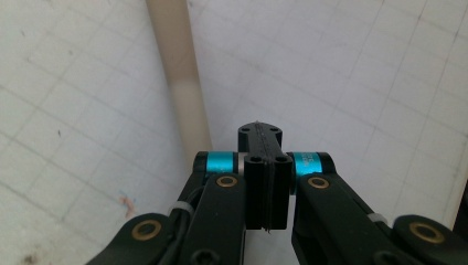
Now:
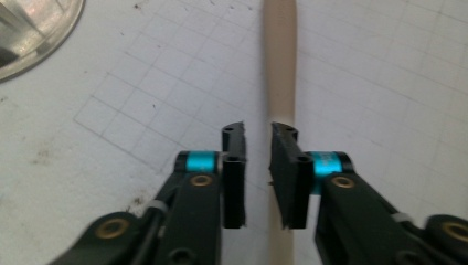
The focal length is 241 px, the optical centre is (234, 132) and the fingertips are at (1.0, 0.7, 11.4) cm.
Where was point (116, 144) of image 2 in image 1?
[6, 183]
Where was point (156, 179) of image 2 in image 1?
[55, 230]
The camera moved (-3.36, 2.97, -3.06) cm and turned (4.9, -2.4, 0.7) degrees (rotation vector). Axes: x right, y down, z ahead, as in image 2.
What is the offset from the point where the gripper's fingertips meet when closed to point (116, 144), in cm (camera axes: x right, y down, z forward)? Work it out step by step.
In image 1: (6, 183)
Lens distortion: small
Without the rotation = (6, 183) rotated by (-4.9, 2.4, -0.7) degrees = (20, 205)
Shift in x = 20 - 116 = -96 px
Pixels from centre = 20 - 234 = -214 px
Depth = (focal length * move right - pixels from centre * move ahead) / shift = (241 * (-3.36) - (-214) * (-3.06)) / (-96) = (-809.76 - 654.84) / (-96) = -1464.6 / (-96) = 15.3 cm
Right of the camera = (x - centre x) * depth / focal length = (116 - 234) * 15.3 / 241 = -7.5 cm
Down from the camera = (y - centre y) * depth / focal length = (144 - 132) * 15.3 / 241 = 0.8 cm
From the fingertips = (right, down, depth) - fingertips = (-7.5, 0.8, 15.3) - (1.0, 0.7, 11.4) = (-8.5, 0.1, 3.9) cm
Would closing now pinch that exact spot? no
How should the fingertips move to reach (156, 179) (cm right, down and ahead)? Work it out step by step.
In image 1: (55, 230)
Lens distortion: small
Without the rotation = (55, 230) rotated by (-4.9, 2.4, -0.7) degrees = (65, 254)
Shift in x = 65 - 156 = -91 px
Pixels from centre = 65 - 234 = -169 px
Depth = (focal length * move right - pixels from centre * move ahead) / shift = (241 * (-3.36) - (-169) * (-3.06)) / (-91) = (-809.76 - 517.14) / (-91) = -1326.9 / (-91) = 14.6 cm
Right of the camera = (x - centre x) * depth / focal length = (156 - 234) * 14.6 / 241 = -4.7 cm
Down from the camera = (y - centre y) * depth / focal length = (179 - 132) * 14.6 / 241 = 2.8 cm
From the fingertips = (right, down, depth) - fingertips = (-4.7, 2.8, 14.6) - (1.0, 0.7, 11.4) = (-5.7, 2.1, 3.2) cm
Would closing now pinch that exact spot? no
